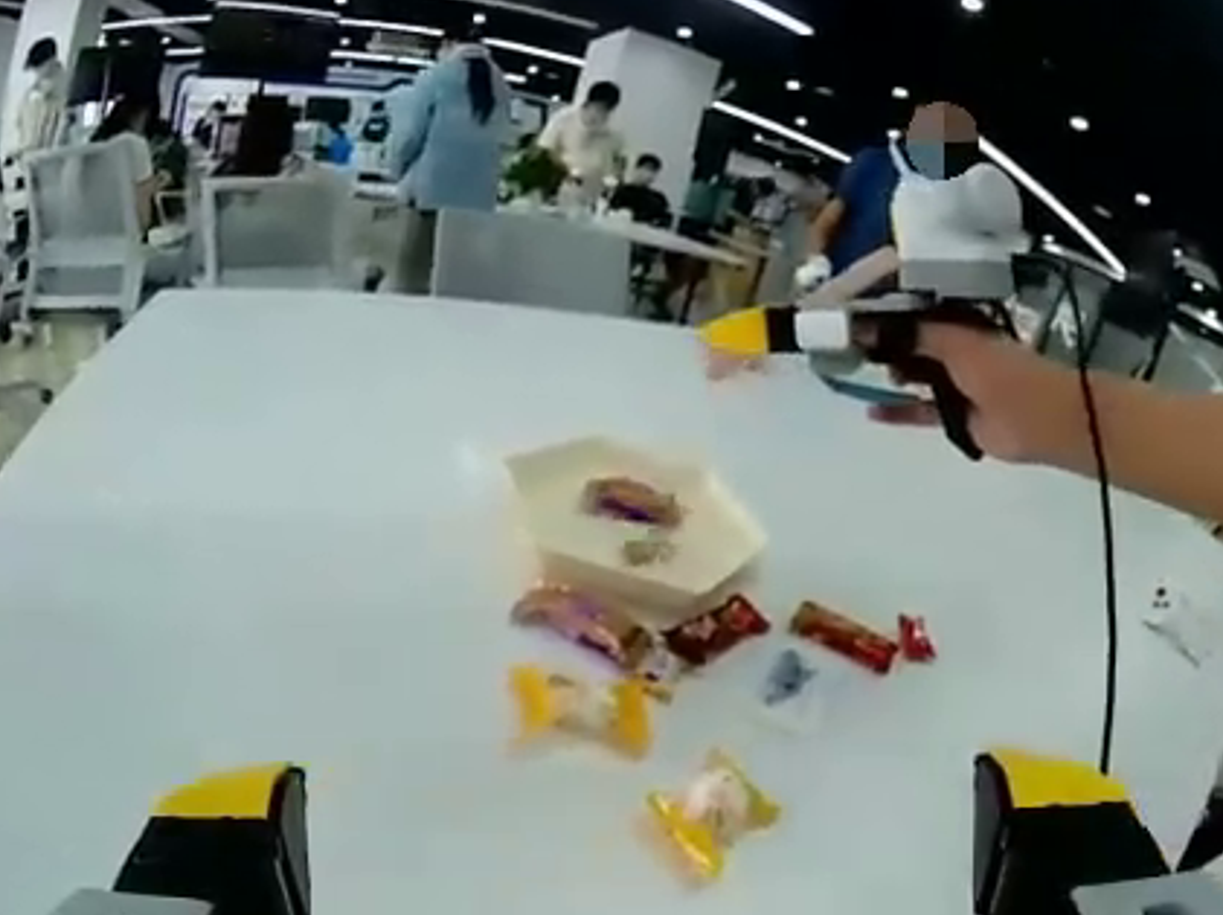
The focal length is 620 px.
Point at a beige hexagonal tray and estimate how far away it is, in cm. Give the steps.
Position in the image: (544, 474)
Endpoints: (513, 487), (749, 559)
Apparent size = √((749 - 513)² + (559 - 487)²) = 247 px
Actual size ≈ 19.6 cm
Depth = focal length × actual size / apparent size = 620 × 19.6 / 247 = 49.2 cm
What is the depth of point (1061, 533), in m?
0.783
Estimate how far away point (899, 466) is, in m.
0.827
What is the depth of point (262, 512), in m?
0.396
